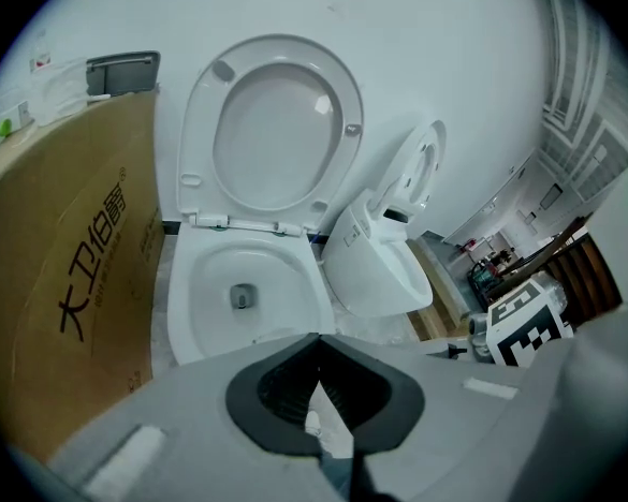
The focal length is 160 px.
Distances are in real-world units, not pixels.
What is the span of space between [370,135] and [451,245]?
3.154 m

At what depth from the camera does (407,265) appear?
2.811ft

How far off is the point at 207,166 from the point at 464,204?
2331 millimetres

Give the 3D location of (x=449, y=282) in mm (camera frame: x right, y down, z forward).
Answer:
(1371, 312, 1340)

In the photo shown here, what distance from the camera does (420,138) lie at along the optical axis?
51.0cm

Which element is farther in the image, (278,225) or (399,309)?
(399,309)

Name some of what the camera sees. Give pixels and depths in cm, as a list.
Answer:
- bowl [187, 297]: 24.9 cm

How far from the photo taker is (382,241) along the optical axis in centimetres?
81.9

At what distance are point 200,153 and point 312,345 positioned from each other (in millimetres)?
335

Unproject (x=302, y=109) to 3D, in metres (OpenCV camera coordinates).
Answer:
(-0.023, -0.265, 0.250)

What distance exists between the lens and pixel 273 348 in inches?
3.25

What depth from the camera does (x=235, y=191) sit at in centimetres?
31.8

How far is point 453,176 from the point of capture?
39.71 inches

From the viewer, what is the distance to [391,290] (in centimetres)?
64.8

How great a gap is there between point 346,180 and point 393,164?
0.241 m

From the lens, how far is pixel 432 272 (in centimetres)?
139.6

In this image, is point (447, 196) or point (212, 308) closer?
point (212, 308)
